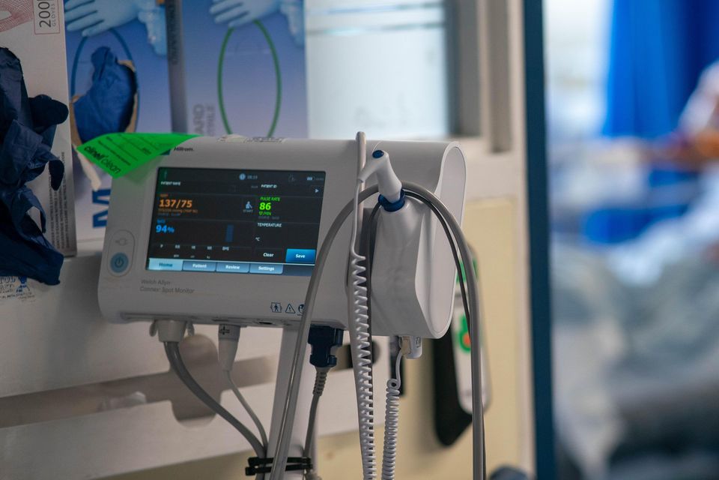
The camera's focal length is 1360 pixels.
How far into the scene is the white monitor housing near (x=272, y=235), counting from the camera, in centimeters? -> ~92.4 centimeters.
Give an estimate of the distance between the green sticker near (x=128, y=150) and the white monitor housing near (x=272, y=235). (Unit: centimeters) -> ~12.9 centimeters.
